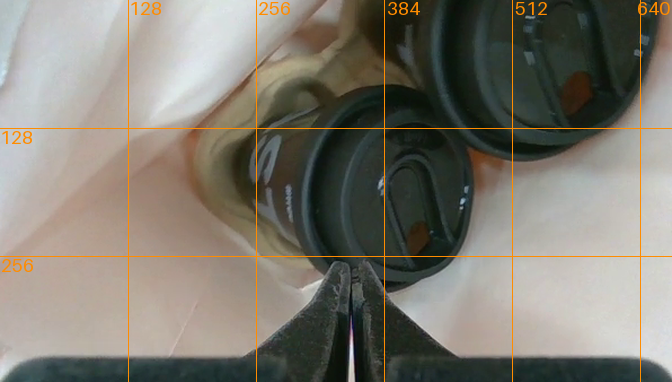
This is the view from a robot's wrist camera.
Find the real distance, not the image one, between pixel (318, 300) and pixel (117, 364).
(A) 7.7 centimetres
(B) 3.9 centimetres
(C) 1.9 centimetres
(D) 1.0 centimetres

(A) 7.7 centimetres

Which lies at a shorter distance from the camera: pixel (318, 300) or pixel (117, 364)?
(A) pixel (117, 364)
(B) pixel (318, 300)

(A) pixel (117, 364)

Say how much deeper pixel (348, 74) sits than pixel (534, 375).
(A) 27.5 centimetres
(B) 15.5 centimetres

(A) 27.5 centimetres

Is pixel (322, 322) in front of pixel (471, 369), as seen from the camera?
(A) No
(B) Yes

(A) No

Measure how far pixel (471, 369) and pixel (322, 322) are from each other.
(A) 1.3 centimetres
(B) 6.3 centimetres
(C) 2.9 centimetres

(B) 6.3 centimetres

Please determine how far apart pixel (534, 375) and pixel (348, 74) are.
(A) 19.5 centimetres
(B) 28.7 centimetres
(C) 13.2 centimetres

(B) 28.7 centimetres

